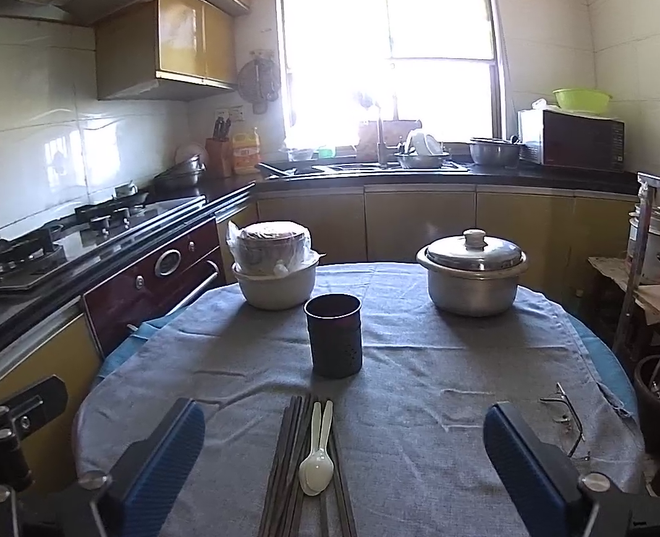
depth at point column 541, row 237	1.332 m.
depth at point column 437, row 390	0.488 m.
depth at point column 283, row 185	1.453 m.
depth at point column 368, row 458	0.389 m.
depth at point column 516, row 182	1.295 m.
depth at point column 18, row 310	0.446 m.
